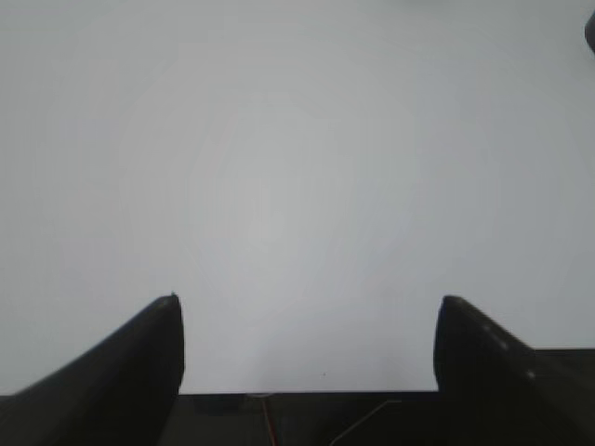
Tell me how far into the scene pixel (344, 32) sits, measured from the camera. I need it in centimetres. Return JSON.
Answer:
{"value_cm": 37.8}
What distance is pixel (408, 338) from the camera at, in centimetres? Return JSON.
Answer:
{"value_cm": 31.7}
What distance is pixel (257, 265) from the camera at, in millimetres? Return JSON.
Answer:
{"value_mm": 323}
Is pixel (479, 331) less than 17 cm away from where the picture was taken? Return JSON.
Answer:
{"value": true}
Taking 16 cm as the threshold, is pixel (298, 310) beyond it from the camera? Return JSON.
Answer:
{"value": true}
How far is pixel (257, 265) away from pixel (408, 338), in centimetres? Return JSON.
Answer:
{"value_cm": 11.7}
